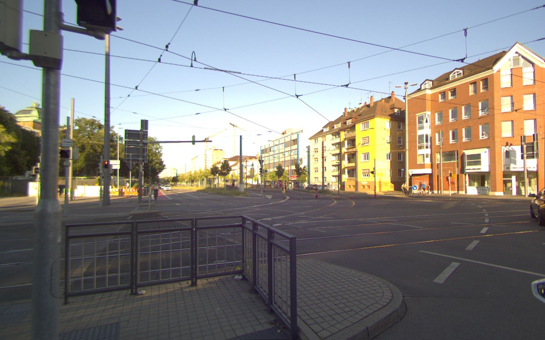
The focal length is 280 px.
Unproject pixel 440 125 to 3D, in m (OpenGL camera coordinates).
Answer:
(26.98, 7.28, -45.36)

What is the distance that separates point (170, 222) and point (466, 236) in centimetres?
987

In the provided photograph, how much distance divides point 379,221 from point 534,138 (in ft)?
132

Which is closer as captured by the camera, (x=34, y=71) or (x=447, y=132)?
(x=34, y=71)

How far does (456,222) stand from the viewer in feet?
34.2

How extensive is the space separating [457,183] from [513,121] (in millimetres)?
10537

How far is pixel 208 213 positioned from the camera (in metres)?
13.8

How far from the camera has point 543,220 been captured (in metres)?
9.68

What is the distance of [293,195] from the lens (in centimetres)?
3209

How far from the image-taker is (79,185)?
38.3 meters

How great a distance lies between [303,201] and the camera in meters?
21.3

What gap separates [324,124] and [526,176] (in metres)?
46.1

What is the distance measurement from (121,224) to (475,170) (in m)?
47.3

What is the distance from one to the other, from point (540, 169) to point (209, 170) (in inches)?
2065

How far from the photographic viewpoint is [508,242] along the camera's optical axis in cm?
716

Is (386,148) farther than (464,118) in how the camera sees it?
Yes

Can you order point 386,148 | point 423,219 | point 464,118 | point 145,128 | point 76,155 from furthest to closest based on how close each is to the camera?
point 386,148 > point 464,118 > point 145,128 > point 76,155 > point 423,219

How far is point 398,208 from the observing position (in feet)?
51.1

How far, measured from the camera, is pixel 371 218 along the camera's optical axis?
37.8 ft

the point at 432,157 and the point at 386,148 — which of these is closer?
the point at 432,157

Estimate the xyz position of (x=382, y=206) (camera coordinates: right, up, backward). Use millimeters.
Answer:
(6519, -2020, -16883)

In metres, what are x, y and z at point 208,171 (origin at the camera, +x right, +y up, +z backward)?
(-15.99, 0.09, -67.33)

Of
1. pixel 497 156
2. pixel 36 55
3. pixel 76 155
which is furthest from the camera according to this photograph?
pixel 497 156
